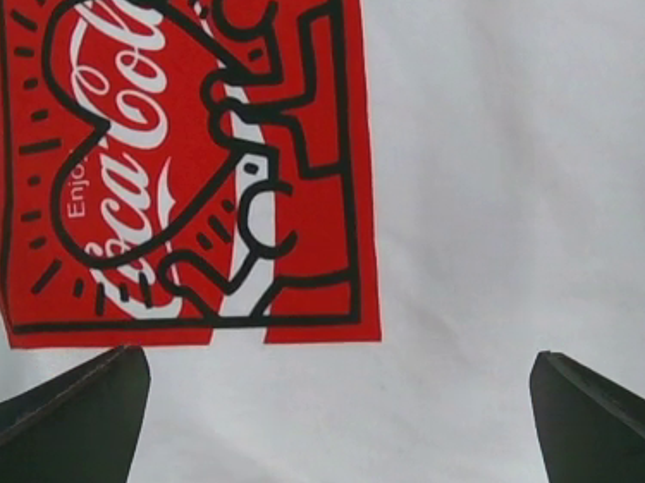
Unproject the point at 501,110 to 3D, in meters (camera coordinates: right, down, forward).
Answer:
(0.087, -0.063, 0.328)

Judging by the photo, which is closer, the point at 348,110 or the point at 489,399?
the point at 489,399

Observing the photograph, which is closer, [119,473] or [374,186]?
[119,473]

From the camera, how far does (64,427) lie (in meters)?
0.11

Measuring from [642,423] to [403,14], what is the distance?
28.7cm

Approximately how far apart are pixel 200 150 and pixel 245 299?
0.291 feet

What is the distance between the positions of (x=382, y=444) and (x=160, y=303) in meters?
0.15

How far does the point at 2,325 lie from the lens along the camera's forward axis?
445 millimetres

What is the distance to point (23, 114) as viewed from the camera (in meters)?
0.44

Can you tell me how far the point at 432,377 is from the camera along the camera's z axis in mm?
339

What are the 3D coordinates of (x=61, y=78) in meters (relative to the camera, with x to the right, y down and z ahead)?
(-0.161, -0.100, 0.427)

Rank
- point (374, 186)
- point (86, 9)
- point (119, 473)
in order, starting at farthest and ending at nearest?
point (86, 9) → point (374, 186) → point (119, 473)

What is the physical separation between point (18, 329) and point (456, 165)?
0.30 m

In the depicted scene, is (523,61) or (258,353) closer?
(523,61)

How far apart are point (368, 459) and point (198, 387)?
0.11m

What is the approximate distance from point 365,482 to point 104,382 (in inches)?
10.13

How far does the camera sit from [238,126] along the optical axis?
0.38 m

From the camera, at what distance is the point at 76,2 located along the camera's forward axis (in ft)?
1.38

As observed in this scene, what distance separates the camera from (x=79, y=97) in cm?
42.1

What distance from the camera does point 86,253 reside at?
0.42 m

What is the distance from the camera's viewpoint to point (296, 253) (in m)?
0.37

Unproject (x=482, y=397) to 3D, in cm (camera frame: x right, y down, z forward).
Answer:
(8.0, 7.8, 32.9)

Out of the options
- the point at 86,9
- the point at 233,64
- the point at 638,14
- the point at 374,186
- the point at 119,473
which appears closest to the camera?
the point at 119,473
